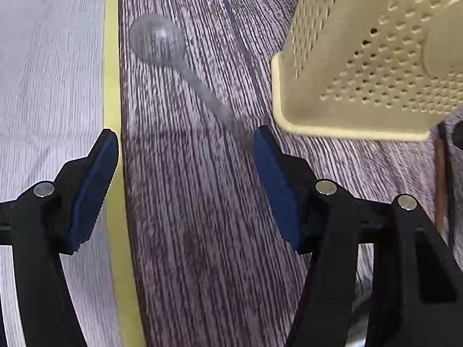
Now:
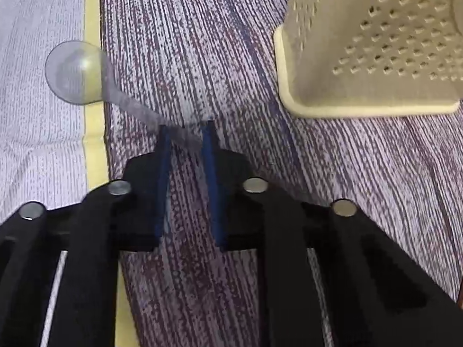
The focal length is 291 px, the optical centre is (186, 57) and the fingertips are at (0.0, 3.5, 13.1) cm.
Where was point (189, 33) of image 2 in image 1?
[198, 52]
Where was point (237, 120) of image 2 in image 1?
[236, 131]
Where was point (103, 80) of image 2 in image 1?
[122, 85]
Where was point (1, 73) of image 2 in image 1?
[22, 67]
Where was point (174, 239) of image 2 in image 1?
[178, 227]
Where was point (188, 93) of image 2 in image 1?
[196, 104]
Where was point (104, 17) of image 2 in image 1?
[123, 29]
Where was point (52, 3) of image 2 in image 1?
[73, 8]
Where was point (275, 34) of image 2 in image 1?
[272, 60]
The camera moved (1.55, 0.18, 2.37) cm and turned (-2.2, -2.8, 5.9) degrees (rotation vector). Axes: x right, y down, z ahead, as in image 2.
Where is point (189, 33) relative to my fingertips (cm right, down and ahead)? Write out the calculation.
Same point in image 1: (198, 52)
Lens distortion: small
Corrected for the turn = (198, 52) rotated by (2.2, 2.8, -5.9) degrees = (211, 39)
Shift in x = 211 - 189 = 22 px
Pixels from centre = 211 - 186 = 25 px
Depth = (focal length * move right - pixels from centre * move ahead) / shift = (291 * 1.55 - 25 * 2.37) / 22 = (451.05 - 59.25) / 22 = 391.8 / 22 = 17.8 cm
Right of the camera = (x - centre x) * depth / focal length = (189 - 186) * 17.8 / 291 = 0.2 cm
Down from the camera = (y - centre y) * depth / focal length = (33 - 57) * 17.8 / 291 = -1.5 cm
Offset = (right, down, depth) - fingertips = (0.2, -1.5, 17.8) - (0.0, 3.5, 13.1) = (0.2, -5.0, 4.7) cm
Between the fingers? no
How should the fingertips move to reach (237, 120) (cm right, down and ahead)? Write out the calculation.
Same point in image 1: (236, 131)
Lens distortion: small
Corrected for the turn = (236, 131) rotated by (2.2, 2.8, -5.9) degrees = (257, 114)
Shift in x = 257 - 237 = 20 px
Pixels from centre = 257 - 186 = 71 px
Depth = (focal length * move right - pixels from centre * move ahead) / shift = (291 * 1.55 - 71 * 2.37) / 20 = (451.05 - 168.27) / 20 = 282.78 / 20 = 14.1 cm
Right of the camera ~ 2.6 cm
Down from the camera ~ 3.2 cm
Offset = (right, down, depth) - fingertips = (2.6, 3.2, 14.1) - (0.0, 3.5, 13.1) = (2.6, -0.3, 1.0) cm
Between the fingers? maybe
